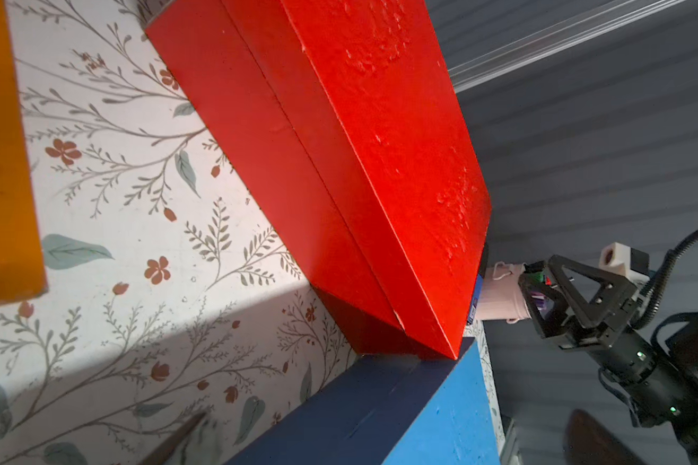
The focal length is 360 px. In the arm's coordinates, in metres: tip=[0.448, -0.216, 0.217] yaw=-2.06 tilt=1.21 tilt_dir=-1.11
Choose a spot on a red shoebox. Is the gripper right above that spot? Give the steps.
Red shoebox: at (294, 42)
Going straight down, the gripper lands at: (89, 406)
Offset right in the picture ≈ 0.011 m
Offset up in the picture ≈ 0.188 m
Picture right, in the arm's axes = (cos(yaw), sin(yaw)) = (cos(-2.06), sin(-2.06)) = (-0.470, -0.883)
Picture up, in the arm's axes = (-sin(yaw), cos(yaw)) = (0.883, -0.470)
Move = offset right * picture right + offset up * picture up = 0.011 * (-0.470, -0.883) + 0.188 * (0.883, -0.470) = (0.161, -0.098) m
New position = tip + move = (0.448, -0.216) + (0.161, -0.098) = (0.609, -0.314) m
Distance to move = sqrt(0.161^2 + (-0.098)^2) = 0.188 m
Lined up (within 0.02 m)? 0.188 >= 0.02, so no
